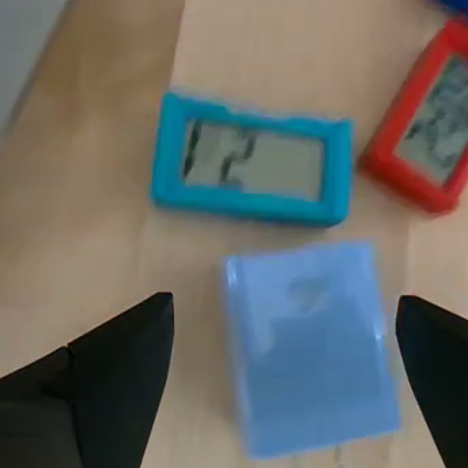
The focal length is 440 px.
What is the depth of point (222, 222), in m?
0.150
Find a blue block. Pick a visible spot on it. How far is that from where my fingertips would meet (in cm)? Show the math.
Where the fingertips would meet: pixel (284, 313), depth ≈ 11.0 cm
Blue block: pixel (316, 392), depth ≈ 11.6 cm
Forward = object depth − fingertip depth = 11.6 − 11.0 = 0.6 cm
Right of the fingertips ≈ 0.9 cm
Down from the fingertips ≈ 2.2 cm
Straight-line distance = √(forward² + right² + down²) = √(0.6² + 0.9² + 2.2²) = 2.5 cm
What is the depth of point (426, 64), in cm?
15.6
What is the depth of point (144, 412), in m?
0.086
